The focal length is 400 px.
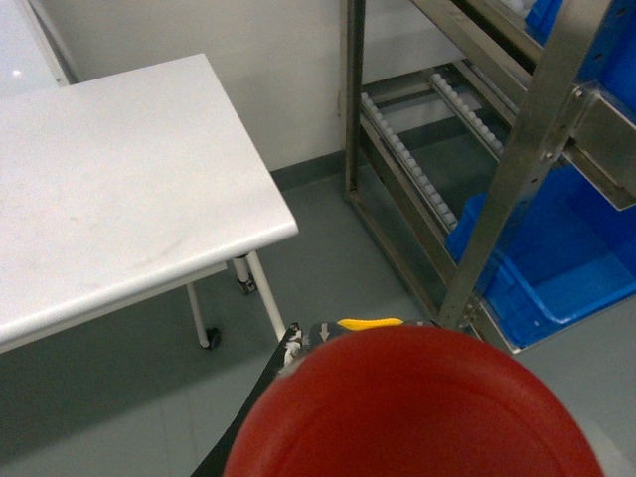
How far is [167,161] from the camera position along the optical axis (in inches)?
22.55

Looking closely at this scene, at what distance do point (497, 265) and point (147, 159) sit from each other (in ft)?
2.247

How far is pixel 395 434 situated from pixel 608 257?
1205 mm

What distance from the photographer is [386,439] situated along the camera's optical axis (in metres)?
0.062

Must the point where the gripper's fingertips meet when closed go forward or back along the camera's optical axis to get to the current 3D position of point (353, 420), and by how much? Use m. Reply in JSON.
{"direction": "back", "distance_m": 0.036}

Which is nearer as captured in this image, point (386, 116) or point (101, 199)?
point (101, 199)

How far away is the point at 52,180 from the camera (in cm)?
55.5

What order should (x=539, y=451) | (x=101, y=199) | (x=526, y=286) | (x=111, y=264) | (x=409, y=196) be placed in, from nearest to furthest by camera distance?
(x=539, y=451) < (x=111, y=264) < (x=101, y=199) < (x=526, y=286) < (x=409, y=196)

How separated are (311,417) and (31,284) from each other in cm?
50.0

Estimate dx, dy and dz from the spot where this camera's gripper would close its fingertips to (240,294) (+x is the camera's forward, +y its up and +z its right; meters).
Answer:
(1.178, -0.126, -0.286)

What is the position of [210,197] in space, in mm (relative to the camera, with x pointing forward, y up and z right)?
(526, 67, -155)

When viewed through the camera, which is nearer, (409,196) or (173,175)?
(173,175)

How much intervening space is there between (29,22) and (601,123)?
2.925 ft

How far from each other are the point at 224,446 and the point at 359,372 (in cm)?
5.3

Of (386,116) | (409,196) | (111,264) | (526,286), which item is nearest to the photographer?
(111,264)

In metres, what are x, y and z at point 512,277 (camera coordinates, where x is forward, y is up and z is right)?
(0.824, -0.061, 0.381)

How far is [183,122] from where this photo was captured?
63.1 centimetres

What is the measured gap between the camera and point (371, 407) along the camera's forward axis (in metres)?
0.067

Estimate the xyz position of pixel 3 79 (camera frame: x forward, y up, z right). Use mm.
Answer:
(685, 292, -558)

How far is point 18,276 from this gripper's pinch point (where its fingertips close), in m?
0.508

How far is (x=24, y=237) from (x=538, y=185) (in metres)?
0.740

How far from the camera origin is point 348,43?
3.343 feet

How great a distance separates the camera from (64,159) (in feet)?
1.911

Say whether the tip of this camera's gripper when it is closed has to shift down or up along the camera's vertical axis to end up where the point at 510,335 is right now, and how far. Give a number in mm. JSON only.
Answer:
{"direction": "down", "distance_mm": 175}

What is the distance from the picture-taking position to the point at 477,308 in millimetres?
949

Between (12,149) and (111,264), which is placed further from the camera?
(12,149)

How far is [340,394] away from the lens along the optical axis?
0.070 m
